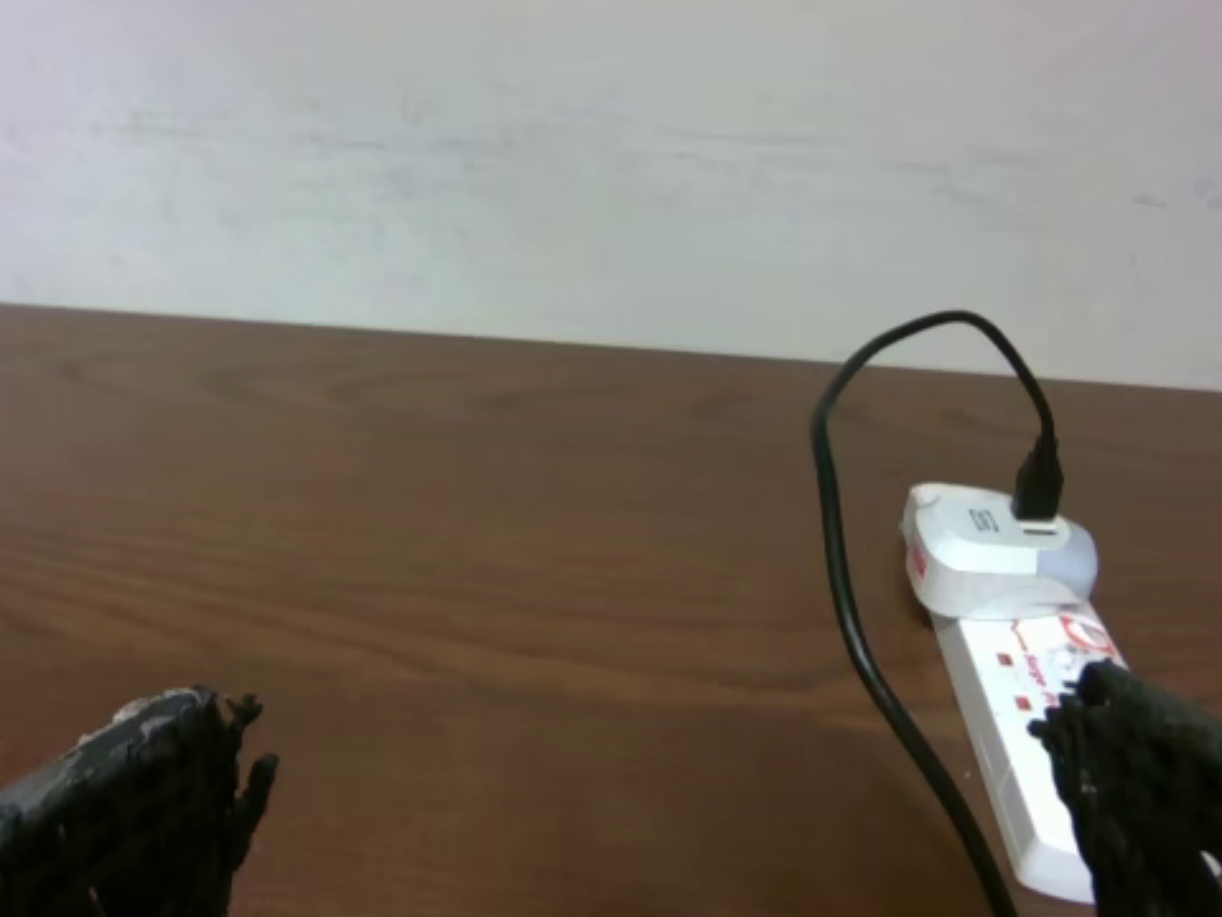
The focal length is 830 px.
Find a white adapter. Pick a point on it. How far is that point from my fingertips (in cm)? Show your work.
Where the fingertips would meet: pixel (627, 758), depth ≈ 9.5 cm
White adapter: pixel (1001, 571), depth ≈ 31.7 cm
Forward = object depth - fingertip depth = 31.7 - 9.5 = 22.2 cm
Right of the fingertips ≈ 14.4 cm
Down from the fingertips ≈ 1.0 cm
Distance = √(forward² + right² + down²) = √(22.2² + 14.4² + 1.0²) = 26.5 cm
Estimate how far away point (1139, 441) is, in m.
0.51
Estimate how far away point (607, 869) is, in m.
0.26
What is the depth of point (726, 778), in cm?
29.1
